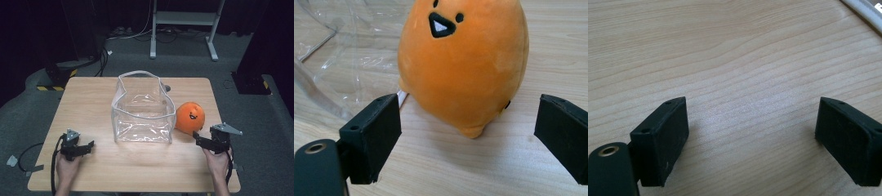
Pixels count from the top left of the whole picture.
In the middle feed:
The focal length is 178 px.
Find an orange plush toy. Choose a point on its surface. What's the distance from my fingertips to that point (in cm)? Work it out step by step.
Where the fingertips would meet: pixel (467, 111), depth: about 11.2 cm
Orange plush toy: pixel (465, 65), depth: about 12.3 cm
Ahead = object depth - fingertip depth = 12.3 - 11.2 = 1.1 cm
Right of the fingertips: about -0.1 cm
Down from the fingertips: about -3.1 cm
Straight-line distance = sqrt(ahead^2 + right^2 + down^2) = sqrt(1.1^2 + (-0.1)^2 + (-3.1)^2) = 3.3 cm
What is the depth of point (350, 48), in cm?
33.3
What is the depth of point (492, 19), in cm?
11.2
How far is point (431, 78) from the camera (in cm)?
13.6
